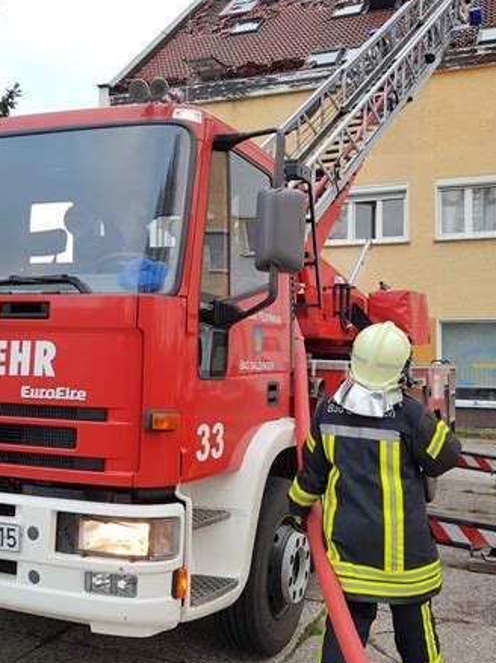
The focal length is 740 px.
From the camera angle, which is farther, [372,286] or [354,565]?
[372,286]

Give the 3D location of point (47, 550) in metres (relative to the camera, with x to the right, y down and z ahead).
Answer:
(-0.78, 0.85, 2.89)

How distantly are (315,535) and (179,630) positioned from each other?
1.33 metres

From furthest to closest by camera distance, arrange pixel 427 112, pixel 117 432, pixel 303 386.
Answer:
pixel 427 112, pixel 303 386, pixel 117 432

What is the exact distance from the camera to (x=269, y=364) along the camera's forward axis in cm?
392

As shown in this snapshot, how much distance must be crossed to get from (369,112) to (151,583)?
5.75 metres

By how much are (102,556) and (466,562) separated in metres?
3.57

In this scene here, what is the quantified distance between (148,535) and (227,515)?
56cm

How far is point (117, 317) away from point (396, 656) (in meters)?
2.34

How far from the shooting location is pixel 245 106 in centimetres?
1635

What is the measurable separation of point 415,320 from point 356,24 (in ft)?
44.4

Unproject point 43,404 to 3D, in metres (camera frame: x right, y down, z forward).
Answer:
(-0.83, 0.30, 2.99)

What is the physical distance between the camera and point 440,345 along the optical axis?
14834mm

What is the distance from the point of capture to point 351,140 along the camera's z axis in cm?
696

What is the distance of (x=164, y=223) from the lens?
3.13m

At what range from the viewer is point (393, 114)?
313 inches

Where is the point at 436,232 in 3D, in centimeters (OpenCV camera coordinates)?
(372, -196, 1472)

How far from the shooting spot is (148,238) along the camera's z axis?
3.12 meters

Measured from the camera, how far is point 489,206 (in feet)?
47.7

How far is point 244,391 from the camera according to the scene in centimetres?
357

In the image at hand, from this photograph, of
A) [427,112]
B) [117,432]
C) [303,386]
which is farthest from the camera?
[427,112]

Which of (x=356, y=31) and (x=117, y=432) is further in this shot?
(x=356, y=31)
